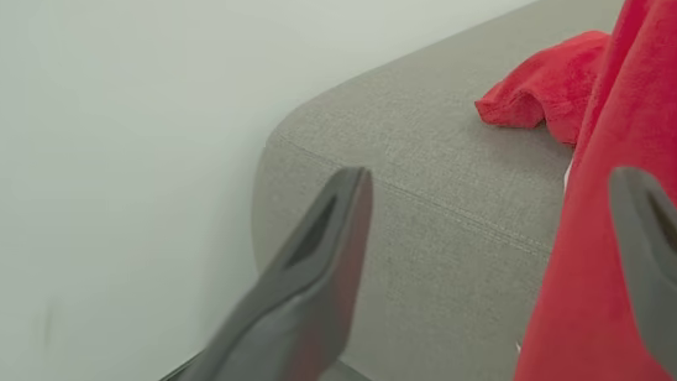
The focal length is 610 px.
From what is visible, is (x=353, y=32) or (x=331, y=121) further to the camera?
(x=353, y=32)

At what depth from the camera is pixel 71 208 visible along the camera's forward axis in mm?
633

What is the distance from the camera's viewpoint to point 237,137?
717mm

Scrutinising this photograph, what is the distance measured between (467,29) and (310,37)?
0.233m

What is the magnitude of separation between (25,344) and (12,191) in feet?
0.507

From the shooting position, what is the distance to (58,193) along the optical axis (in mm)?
620

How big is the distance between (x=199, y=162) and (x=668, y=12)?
0.555 m

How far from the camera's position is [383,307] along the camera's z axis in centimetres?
55.9

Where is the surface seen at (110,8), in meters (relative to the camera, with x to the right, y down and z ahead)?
(-0.193, -0.159, 0.576)

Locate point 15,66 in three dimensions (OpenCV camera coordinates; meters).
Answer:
(-0.252, -0.101, 0.552)

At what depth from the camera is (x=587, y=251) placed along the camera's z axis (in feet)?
0.873

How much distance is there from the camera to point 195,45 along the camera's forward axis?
2.093 feet

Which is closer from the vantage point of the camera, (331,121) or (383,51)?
(331,121)

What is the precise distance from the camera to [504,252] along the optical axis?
451 millimetres

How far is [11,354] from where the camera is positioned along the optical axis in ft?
2.154

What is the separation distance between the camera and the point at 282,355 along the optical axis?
0.257ft

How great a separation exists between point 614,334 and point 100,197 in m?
0.508

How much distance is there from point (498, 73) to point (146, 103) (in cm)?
34.3

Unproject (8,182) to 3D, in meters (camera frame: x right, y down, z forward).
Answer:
(-0.267, -0.010, 0.589)

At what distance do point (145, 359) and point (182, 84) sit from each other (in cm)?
30.8
